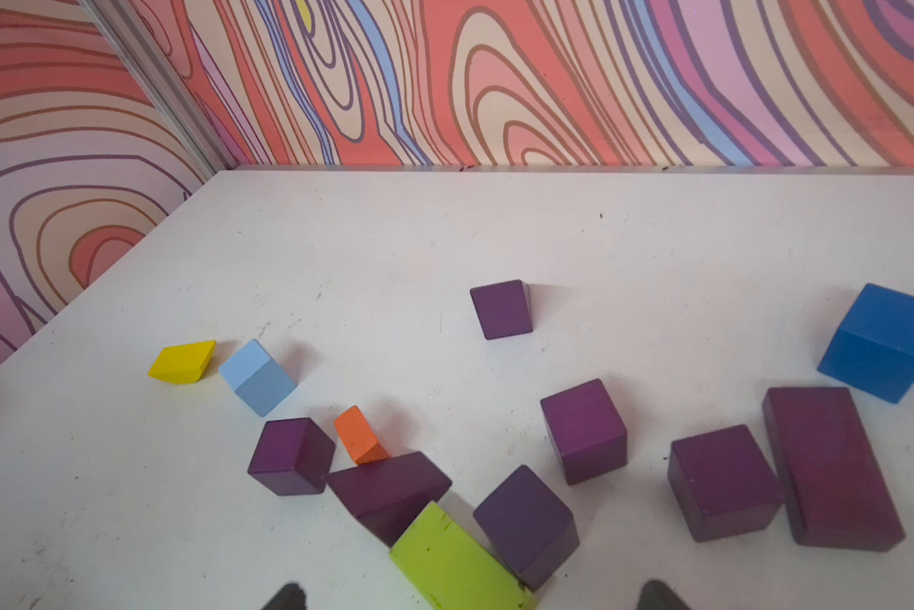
> is the blue cube at [893, 327] too far away for the fingertips if they can only reach 0.49 meters? Write 1 for yes and 0 for no.
0
> In the direction the gripper is pointing, would moving 0.023 meters take the fingertips beyond the lime-green block at [480, 599]? Write 1 for yes and 0 for no.
0
> is the purple cube at [523, 517] on the left or right of the robot's hand in this shot?
right
> Is a 0.1 meters forward movement of the gripper going to undershoot the purple cube at [523, 517] with the fingertips? Write 1 for yes and 0 for no.
0
> The lime-green block at [480, 599] doesn't move. Which direction in the frame, up or down, does the blue cube at [893, 327] have to travel to reach it?
down
> On the screen, to get to the blue cube at [893, 327], which vertical direction does the purple cube at [523, 517] need to take?
up
> Is the blue cube at [893, 327] on the right-hand or left-hand side of the lime-green block at [480, 599] in this picture?
right
